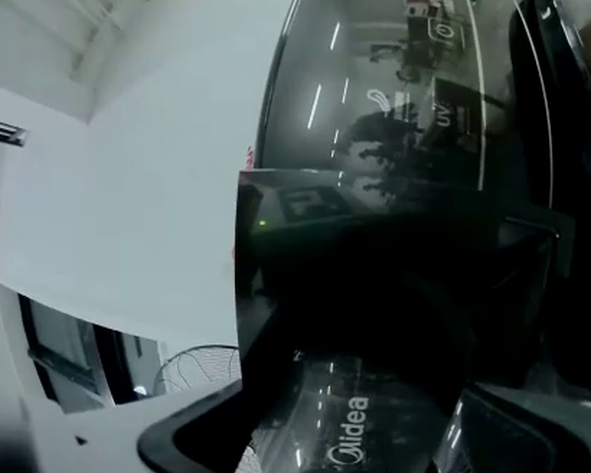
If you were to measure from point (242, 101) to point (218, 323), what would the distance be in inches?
39.61

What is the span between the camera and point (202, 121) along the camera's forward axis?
3.282 feet

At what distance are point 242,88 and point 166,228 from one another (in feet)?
2.372

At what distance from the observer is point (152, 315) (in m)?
1.018

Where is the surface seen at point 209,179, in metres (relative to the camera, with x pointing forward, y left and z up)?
(0.980, 0.380, 0.254)

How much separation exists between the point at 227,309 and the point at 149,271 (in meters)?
0.455

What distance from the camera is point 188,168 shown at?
100.2cm

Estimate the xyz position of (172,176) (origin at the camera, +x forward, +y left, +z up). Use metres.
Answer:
(1.015, 0.581, 0.290)

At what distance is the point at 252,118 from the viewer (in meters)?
0.959

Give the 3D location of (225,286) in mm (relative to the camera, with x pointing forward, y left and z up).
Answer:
(954, 313, -210)

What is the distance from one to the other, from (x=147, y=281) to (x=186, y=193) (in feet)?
1.544

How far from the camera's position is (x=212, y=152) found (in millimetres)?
983

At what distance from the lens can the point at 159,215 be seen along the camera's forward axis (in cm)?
102.1

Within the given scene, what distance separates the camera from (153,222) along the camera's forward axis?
40.41 inches

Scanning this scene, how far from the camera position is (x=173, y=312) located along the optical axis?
3.266 feet

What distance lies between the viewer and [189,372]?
751 millimetres
